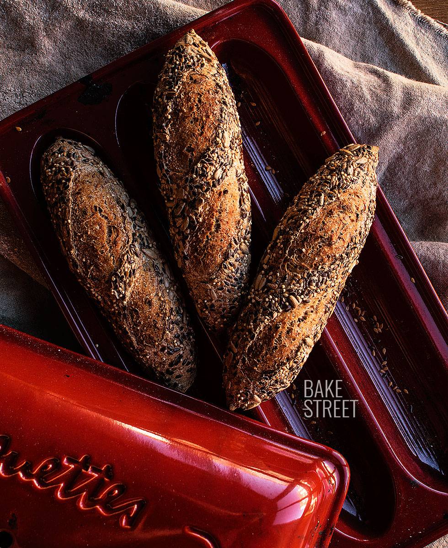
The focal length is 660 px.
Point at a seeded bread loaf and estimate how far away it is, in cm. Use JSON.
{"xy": [203, 177], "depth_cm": 47.8}
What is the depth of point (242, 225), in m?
0.495
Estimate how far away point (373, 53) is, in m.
0.591
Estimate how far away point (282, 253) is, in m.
0.495
